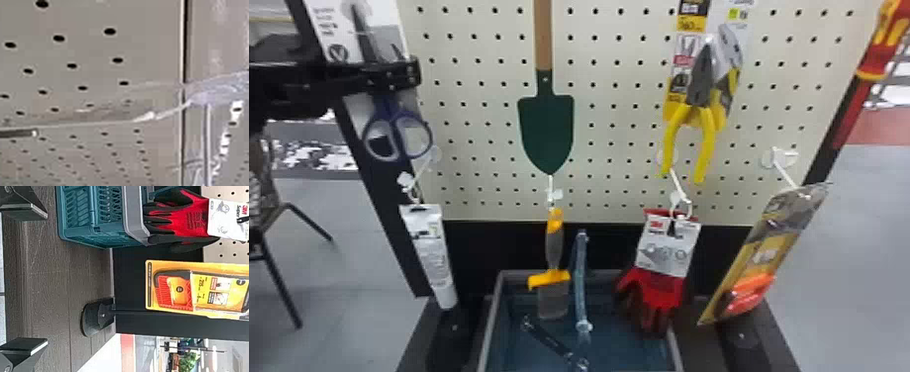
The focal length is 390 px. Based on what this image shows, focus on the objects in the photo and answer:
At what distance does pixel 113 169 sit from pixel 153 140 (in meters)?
0.095

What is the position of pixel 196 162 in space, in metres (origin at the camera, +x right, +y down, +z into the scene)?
(0.077, 0.076, 0.419)

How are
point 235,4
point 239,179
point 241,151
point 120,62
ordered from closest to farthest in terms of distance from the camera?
point 235,4
point 120,62
point 241,151
point 239,179

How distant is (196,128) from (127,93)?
94 mm

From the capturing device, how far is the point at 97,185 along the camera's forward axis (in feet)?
1.638

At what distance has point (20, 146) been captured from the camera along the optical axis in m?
0.367

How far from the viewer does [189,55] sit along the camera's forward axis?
24.0 cm

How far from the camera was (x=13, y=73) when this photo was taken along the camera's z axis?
0.248 metres

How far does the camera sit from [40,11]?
197 millimetres

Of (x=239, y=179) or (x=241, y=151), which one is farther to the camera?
(x=239, y=179)

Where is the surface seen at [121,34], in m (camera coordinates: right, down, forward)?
(-0.002, -0.032, 0.218)

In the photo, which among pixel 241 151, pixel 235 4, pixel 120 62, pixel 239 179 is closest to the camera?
pixel 235 4

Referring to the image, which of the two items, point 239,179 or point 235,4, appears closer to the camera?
point 235,4

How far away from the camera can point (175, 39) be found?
225 mm

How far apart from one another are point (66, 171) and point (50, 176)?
0.030 m

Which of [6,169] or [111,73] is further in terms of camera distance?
[6,169]

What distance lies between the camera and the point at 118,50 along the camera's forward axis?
23.1cm

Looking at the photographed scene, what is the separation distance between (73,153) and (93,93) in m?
0.129

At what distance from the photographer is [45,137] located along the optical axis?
0.346 metres

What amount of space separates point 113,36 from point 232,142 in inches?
8.05

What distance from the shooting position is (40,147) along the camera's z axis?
0.371 metres

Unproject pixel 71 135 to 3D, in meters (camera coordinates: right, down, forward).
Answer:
(-0.048, 0.039, 0.347)

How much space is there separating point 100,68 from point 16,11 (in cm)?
6.9
